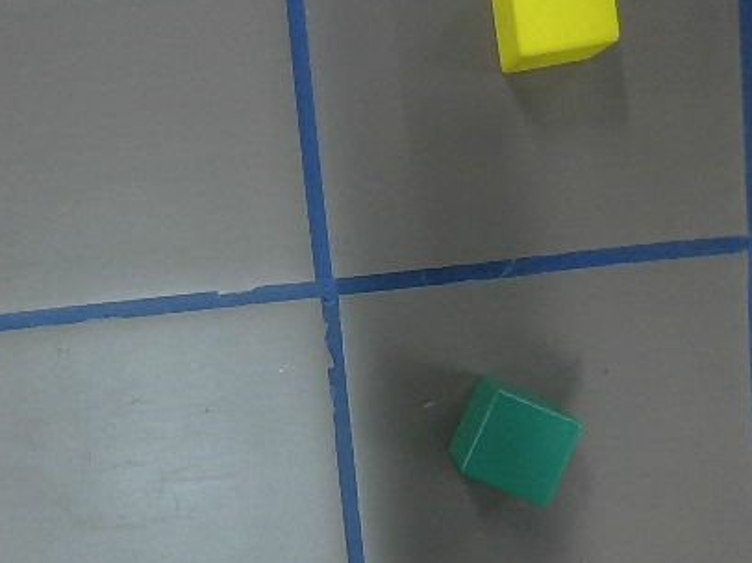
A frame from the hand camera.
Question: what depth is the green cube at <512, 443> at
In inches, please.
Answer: 18 inches

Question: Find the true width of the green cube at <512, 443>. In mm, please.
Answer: 58 millimeters

